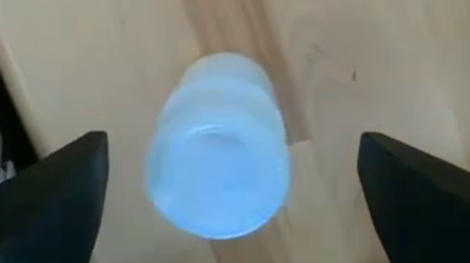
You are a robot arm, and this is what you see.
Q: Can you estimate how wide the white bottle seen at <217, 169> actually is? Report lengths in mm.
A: 30 millimeters
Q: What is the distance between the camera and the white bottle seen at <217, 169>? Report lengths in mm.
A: 101 millimeters
